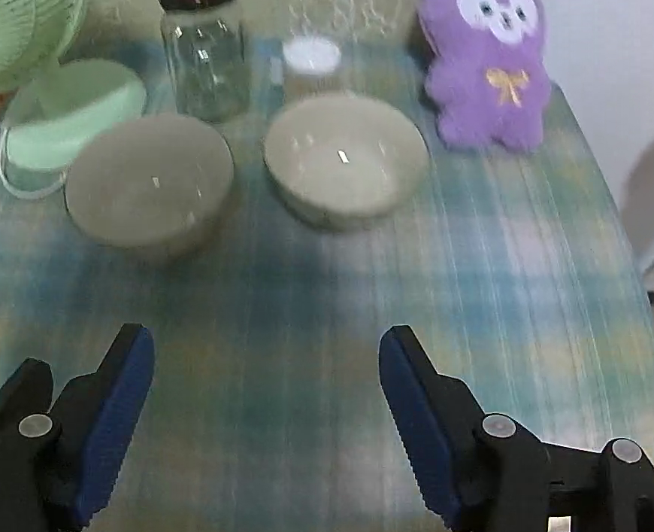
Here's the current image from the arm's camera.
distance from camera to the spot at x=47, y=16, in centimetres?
about 25 centimetres
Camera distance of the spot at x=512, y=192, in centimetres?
about 42 centimetres
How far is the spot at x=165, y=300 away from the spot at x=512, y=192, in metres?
about 0.33 metres
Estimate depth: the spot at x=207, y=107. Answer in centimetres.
about 42 centimetres
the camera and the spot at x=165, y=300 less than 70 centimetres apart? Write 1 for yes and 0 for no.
1
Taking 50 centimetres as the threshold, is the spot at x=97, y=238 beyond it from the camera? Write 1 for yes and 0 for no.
0
